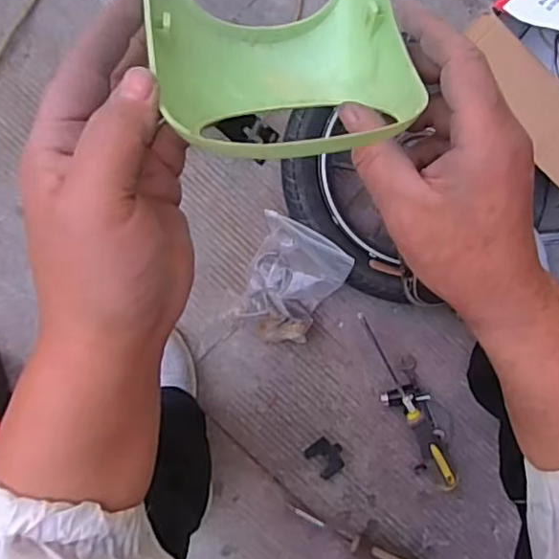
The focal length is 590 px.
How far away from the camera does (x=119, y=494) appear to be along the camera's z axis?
0.946 feet

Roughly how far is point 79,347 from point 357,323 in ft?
1.933

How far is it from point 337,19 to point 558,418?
226mm

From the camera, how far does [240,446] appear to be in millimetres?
834

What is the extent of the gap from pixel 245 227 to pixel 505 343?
23.15 inches

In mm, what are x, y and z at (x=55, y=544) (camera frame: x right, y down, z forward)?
(-81, 100, 271)

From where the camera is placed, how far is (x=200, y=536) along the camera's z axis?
83.7 centimetres

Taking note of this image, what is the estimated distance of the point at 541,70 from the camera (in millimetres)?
674

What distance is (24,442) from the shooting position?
26.9cm

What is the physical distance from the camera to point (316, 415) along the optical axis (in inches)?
32.45

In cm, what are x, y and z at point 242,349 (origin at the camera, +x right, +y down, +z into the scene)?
(-3.6, 8.6, 82.8)

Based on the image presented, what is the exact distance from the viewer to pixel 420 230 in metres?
0.256

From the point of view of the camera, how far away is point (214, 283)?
83.1cm

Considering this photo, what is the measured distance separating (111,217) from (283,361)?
0.612 m

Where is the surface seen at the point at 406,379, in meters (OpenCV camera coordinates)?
(0.182, 0.131, 0.808)

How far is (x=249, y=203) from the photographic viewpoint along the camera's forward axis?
824 mm

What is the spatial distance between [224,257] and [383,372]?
0.872 ft
